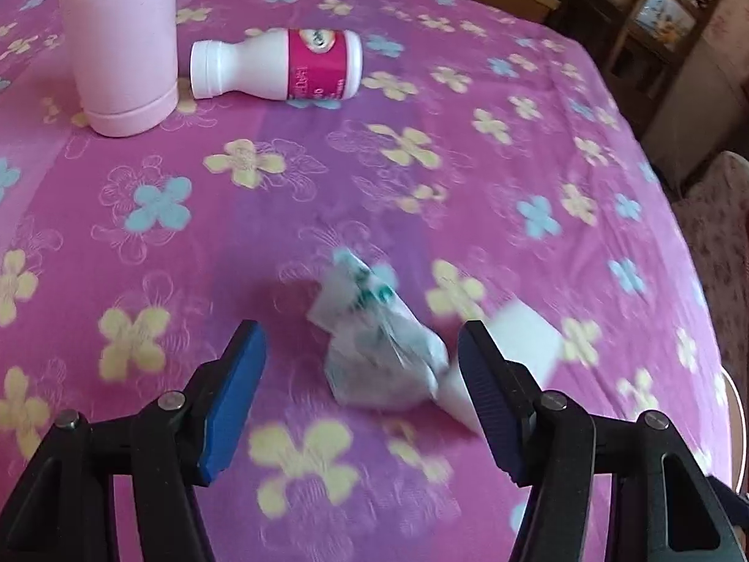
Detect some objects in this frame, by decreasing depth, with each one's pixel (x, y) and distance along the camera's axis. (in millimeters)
1. white pink plastic bottle: [281, 64], 212 mm
2. crumpled white plastic bag: [379, 355], 138 mm

